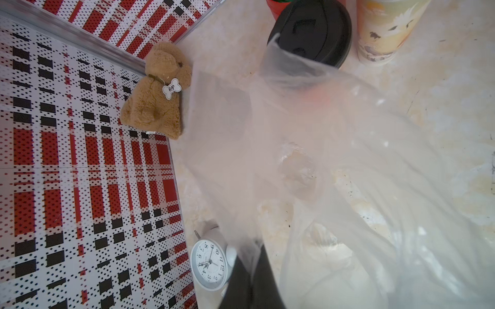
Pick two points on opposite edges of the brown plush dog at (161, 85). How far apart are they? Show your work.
Real size ~ 21.4 cm
Opposite edges: (148, 130), (174, 45)
Apparent size = sqrt((174 - 148)**2 + (130 - 45)**2) = 89 px
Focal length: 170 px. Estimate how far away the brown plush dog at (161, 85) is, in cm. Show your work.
Depth = focal length * real size / apparent size = 170 * 21.4 / 89 = 40.9 cm
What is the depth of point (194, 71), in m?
0.50
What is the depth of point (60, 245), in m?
0.32
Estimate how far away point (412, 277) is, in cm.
25.7
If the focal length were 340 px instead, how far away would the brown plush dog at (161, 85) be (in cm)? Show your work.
Depth = focal length * real size / apparent size = 340 * 21.4 / 89 = 81.8 cm
